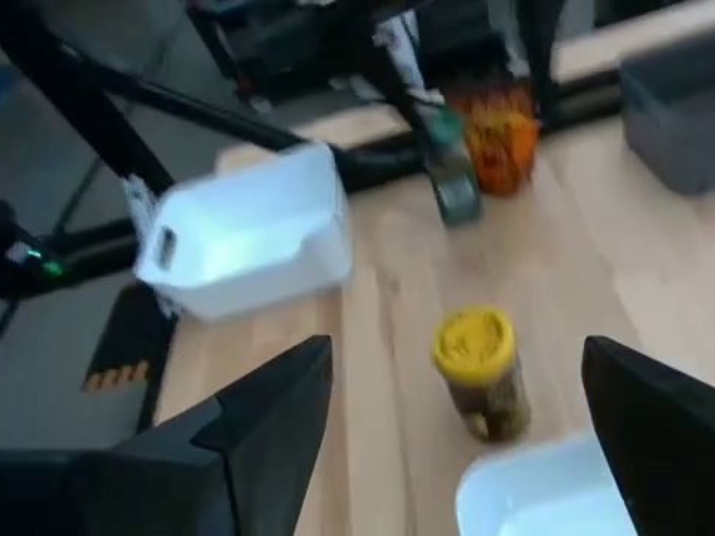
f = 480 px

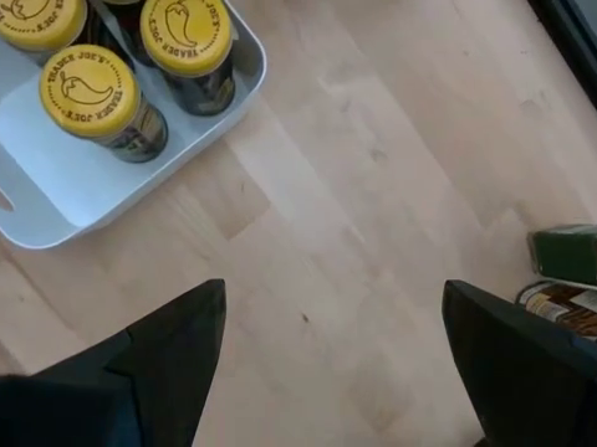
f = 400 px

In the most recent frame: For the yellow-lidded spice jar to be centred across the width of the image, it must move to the right.
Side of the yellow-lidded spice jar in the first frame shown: right.
